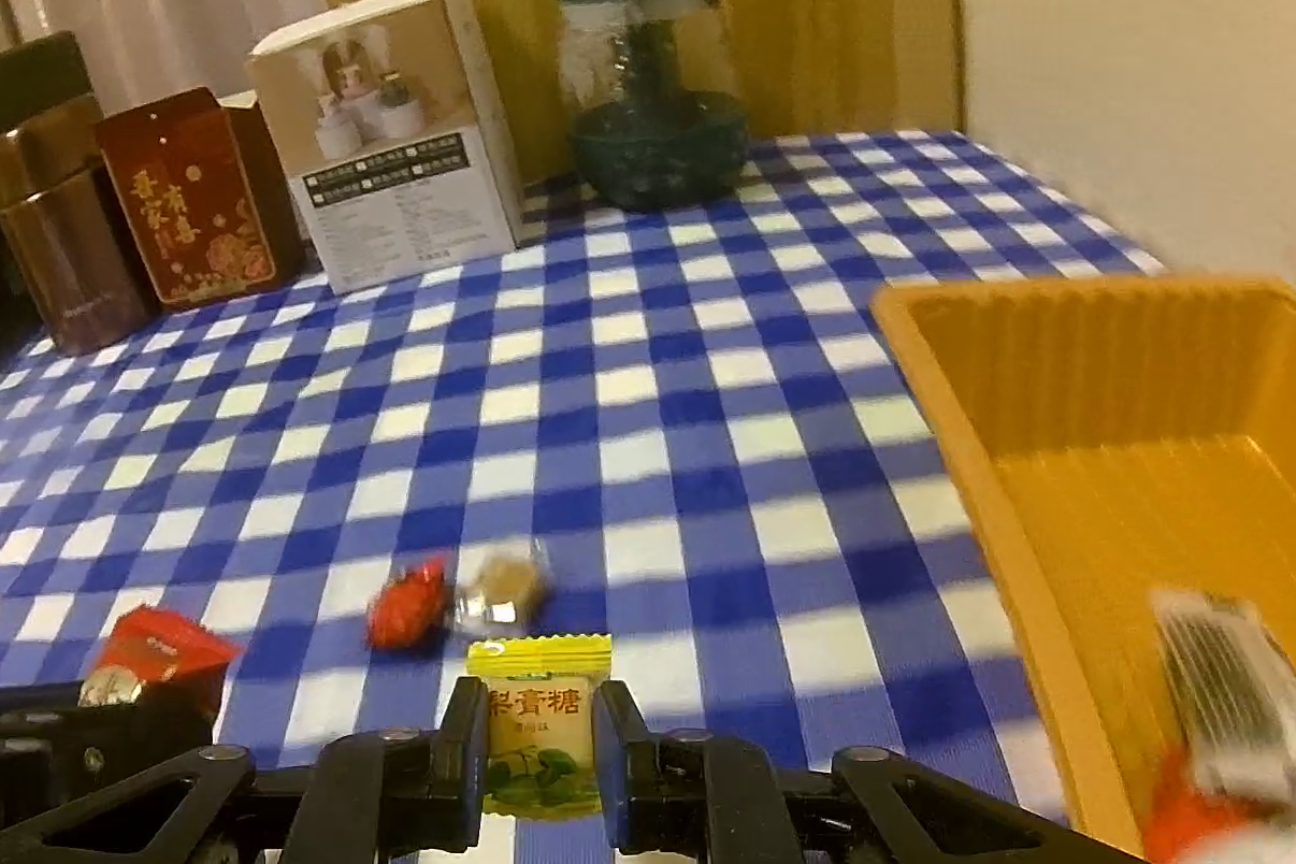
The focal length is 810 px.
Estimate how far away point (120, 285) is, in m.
0.551
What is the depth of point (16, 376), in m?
0.567
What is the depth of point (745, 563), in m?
0.267
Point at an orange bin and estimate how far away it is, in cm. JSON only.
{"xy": [1188, 452], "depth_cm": 24.7}
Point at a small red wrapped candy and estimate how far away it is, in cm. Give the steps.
Position in the image: (408, 608)
Opposite edges: (367, 629), (447, 589)
Size in the image = √((447 - 367)² + (629 - 589)²) = 89 px
Physical size ≈ 3.0 cm
Depth = focal length · physical size / size in the image = 810 · 3.0 / 89 = 27.3 cm
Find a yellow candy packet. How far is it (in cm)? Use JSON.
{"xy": [543, 732], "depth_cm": 13.5}
